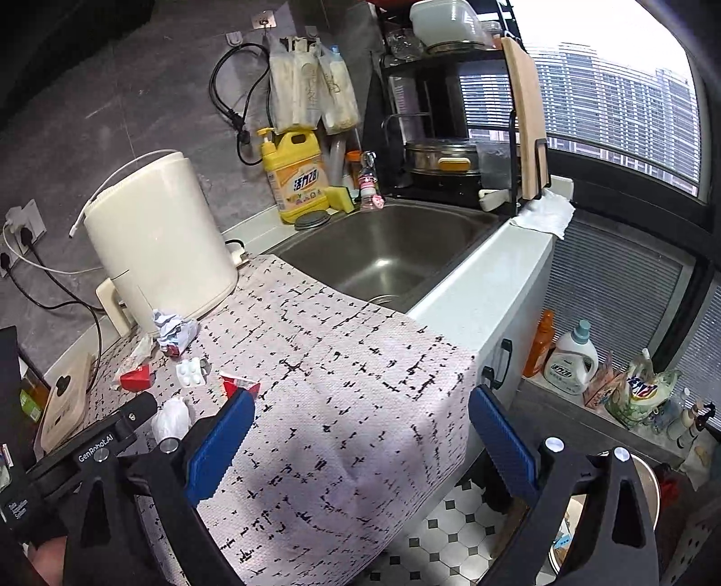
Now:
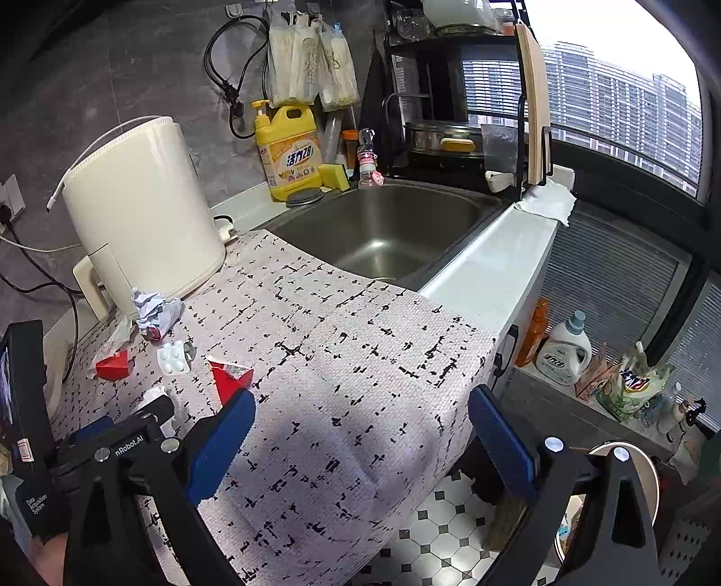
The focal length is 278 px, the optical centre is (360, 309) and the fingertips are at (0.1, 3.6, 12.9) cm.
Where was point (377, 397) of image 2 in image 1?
[362, 408]
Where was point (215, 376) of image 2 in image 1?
[226, 388]
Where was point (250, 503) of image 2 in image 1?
[251, 495]
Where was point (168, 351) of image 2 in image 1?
[186, 367]
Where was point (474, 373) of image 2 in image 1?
[451, 388]
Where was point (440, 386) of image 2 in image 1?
[418, 399]
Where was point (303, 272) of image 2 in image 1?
[306, 295]
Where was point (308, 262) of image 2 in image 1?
[311, 285]
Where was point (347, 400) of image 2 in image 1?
[336, 411]
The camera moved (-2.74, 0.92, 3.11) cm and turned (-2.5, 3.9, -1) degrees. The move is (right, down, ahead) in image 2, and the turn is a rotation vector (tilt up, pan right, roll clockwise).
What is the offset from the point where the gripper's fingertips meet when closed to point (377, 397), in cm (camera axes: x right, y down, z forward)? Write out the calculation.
Match in image 1: (362, 408)
Lens distortion: small
With the camera's turn undone = (362, 408) rotated by (2.5, -3.9, 1) degrees = (342, 395)
Shift in x = 342 - 377 = -35 px
Pixels from centre = 342 - 360 = -18 px
Depth = (focal length * move right - pixels from centre * move ahead) / shift = (278 * (-2.74) - (-18) * 3.11) / (-35) = (-761.72 - (-55.98)) / (-35) = -705.74 / (-35) = 20.2 cm
Right of the camera ~ 1.3 cm
Down from the camera ~ 6.6 cm
Offset = (right, down, depth) - fingertips = (1.3, 6.6, 20.2) - (0.1, 3.6, 12.9) = (1.2, 3.0, 7.3) cm
Is that point where the fingertips would close? no
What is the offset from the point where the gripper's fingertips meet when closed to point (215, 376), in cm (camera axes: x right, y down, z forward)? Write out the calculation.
Match in image 1: (226, 388)
Lens distortion: too large to triangulate
Depth by eye ~ 19.1 cm
Right of the camera ~ -11.3 cm
Down from the camera ~ 5.2 cm
Offset = (right, down, depth) - fingertips = (-11.3, 5.2, 19.1) - (0.1, 3.6, 12.9) = (-11.4, 1.6, 6.2) cm
Is that point where the fingertips would close? no
